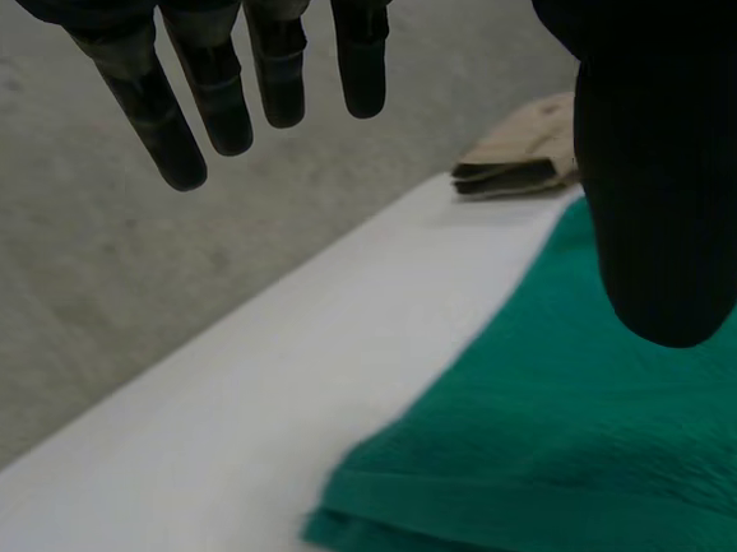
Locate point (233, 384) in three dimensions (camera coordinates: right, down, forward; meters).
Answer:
(-0.121, 0.098, 0.450)

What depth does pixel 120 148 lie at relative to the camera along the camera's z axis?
2.025 ft

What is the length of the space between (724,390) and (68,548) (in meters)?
0.39

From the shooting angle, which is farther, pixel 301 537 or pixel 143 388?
pixel 143 388

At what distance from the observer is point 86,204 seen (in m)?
0.59

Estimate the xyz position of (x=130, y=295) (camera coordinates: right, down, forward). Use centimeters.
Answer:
(-29.6, 2.4, 62.2)

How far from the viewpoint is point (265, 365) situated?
0.46 meters

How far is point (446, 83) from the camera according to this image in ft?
3.16

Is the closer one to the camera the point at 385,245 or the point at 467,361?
the point at 467,361

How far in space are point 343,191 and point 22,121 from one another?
1.422 ft

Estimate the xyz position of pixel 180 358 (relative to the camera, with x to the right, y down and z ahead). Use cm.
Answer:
(-22.9, 10.1, 60.7)

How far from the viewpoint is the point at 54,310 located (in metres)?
0.57

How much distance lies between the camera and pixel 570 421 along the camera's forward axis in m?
0.22

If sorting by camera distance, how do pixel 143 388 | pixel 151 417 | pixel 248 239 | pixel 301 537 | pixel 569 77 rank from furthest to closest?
pixel 569 77, pixel 248 239, pixel 143 388, pixel 151 417, pixel 301 537

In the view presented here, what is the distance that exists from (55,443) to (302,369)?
33.4 centimetres

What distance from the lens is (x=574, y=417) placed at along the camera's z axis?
0.22 metres

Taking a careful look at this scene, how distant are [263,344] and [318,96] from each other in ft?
1.48

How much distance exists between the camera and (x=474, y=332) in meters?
0.34

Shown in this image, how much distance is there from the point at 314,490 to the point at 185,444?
16.6cm

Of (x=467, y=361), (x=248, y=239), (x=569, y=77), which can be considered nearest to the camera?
(x=467, y=361)

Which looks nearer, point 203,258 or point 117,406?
point 117,406

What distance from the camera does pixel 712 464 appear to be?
0.17m

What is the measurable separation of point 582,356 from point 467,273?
0.614ft
